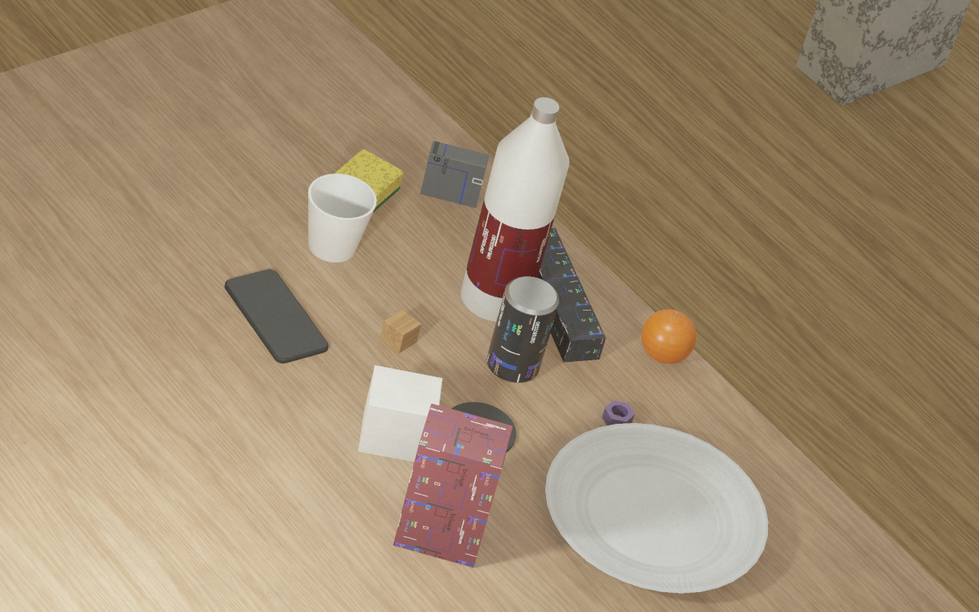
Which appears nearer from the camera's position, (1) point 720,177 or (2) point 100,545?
(2) point 100,545

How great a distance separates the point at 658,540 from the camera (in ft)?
10.600

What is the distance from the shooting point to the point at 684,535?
127.75 inches

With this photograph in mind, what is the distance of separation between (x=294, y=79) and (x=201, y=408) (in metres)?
0.640

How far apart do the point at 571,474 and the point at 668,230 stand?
72.45 inches

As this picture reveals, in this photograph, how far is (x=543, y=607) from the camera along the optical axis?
10.259 ft

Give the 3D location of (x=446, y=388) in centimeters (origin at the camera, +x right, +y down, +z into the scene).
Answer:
(-5.2, 9.8, 335.2)

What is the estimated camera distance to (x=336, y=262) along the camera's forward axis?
11.403ft

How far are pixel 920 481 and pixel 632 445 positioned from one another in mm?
1502

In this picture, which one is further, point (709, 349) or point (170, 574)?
point (709, 349)

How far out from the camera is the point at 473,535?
10.220ft

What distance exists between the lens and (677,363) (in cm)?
346.3

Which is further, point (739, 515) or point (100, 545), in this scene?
point (739, 515)

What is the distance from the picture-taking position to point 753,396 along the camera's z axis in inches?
188.38

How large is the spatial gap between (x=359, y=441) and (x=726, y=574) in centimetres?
45.0

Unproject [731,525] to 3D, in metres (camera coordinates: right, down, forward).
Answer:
(0.282, 0.256, 3.264)

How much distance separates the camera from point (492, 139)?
515.4 cm

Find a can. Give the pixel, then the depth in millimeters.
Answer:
(522, 329), 3316 millimeters
